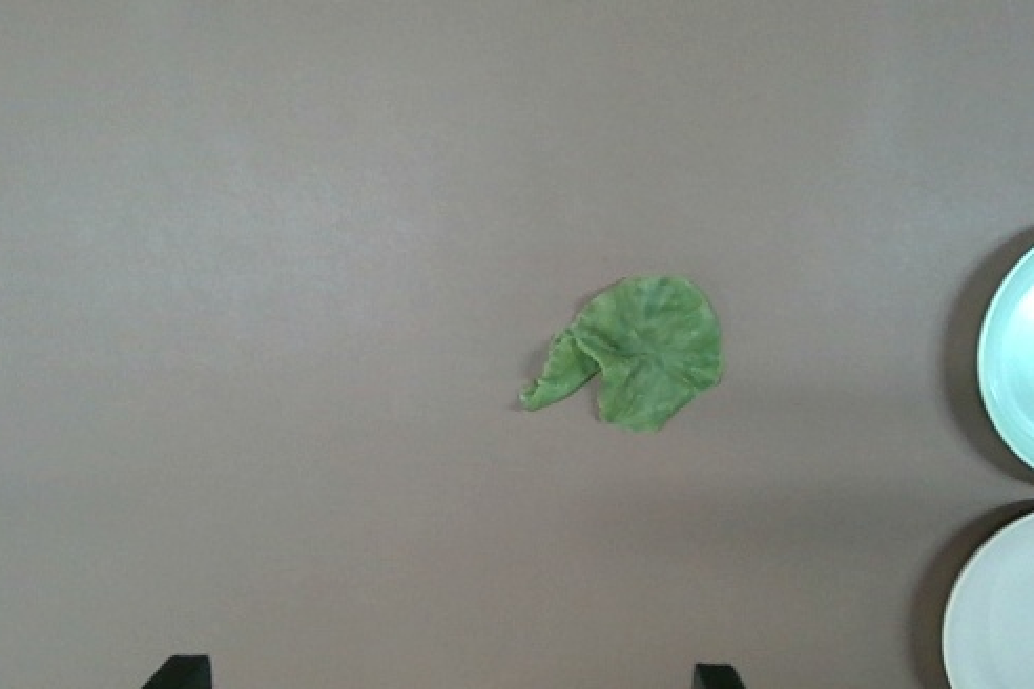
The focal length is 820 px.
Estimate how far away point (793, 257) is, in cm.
58.6
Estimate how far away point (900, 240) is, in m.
0.582
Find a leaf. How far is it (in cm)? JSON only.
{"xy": [650, 332], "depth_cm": 59.1}
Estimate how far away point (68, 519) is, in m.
0.620
